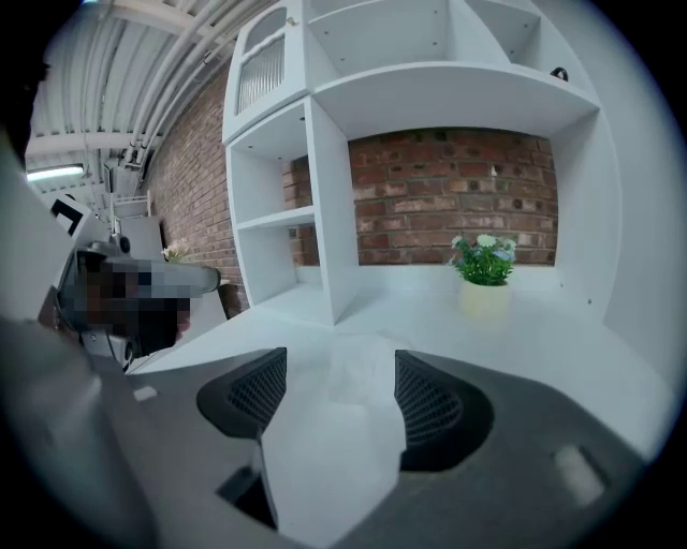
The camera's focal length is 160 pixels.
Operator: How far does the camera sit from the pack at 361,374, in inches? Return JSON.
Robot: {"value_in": 8.7}
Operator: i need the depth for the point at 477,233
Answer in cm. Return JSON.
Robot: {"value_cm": 43.9}
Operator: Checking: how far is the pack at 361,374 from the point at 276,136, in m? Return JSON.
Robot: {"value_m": 0.569}
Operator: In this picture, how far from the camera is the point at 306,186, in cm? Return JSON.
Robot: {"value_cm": 60.8}
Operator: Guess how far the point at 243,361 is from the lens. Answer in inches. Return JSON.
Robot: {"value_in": 2.4}
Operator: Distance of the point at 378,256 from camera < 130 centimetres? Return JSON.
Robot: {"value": true}
